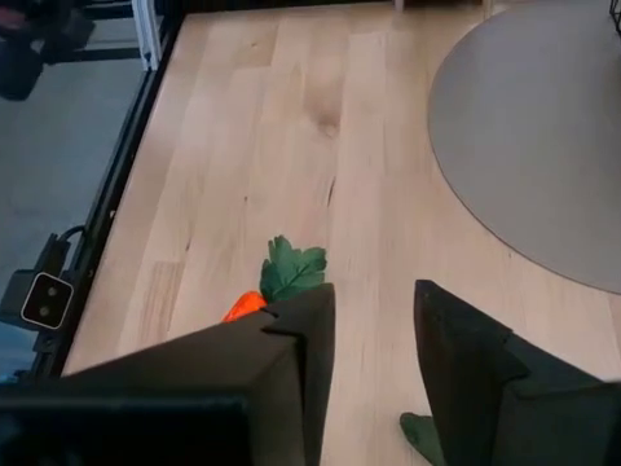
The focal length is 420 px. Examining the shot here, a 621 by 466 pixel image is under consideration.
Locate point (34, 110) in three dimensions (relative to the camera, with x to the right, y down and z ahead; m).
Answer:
(-1.113, -0.494, 1.702)

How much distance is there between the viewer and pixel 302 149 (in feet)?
1.478

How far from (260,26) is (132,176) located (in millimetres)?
265

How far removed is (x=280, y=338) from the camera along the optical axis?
0.222 ft

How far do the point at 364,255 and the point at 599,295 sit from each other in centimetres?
19.9

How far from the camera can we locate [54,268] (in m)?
0.389

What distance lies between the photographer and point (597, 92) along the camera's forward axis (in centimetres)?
41.8

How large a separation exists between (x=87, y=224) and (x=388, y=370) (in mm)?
344

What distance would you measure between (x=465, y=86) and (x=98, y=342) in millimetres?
457

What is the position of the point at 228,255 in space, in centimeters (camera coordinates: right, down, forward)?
(-7.9, 2.2, 40.7)

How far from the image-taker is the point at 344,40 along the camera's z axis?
0.516 metres

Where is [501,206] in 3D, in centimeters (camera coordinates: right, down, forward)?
(17.9, -2.5, 38.0)

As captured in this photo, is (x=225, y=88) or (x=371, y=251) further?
(x=225, y=88)

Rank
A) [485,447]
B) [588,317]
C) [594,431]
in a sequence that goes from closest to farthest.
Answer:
[594,431], [485,447], [588,317]

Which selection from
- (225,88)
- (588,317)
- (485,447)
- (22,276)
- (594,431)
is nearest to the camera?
(594,431)

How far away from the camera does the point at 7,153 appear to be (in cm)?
167.7

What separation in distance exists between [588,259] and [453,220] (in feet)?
0.384

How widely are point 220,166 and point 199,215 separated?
62 mm

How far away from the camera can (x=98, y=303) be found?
1.334ft

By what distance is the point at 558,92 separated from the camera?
1.400 ft

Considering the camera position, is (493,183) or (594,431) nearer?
(594,431)

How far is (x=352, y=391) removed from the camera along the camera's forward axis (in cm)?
33.4

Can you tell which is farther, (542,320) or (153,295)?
(153,295)
